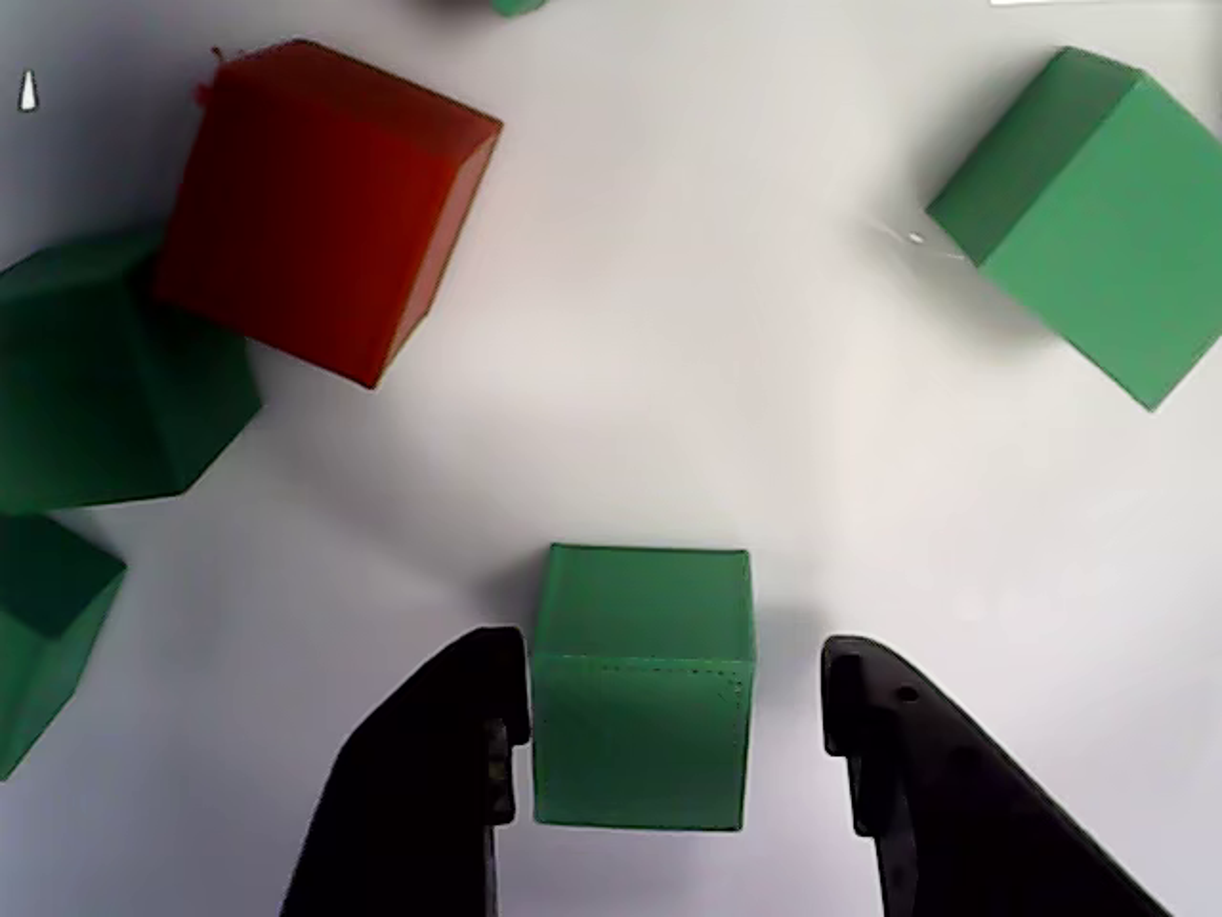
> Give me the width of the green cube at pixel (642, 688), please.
0.021 meters
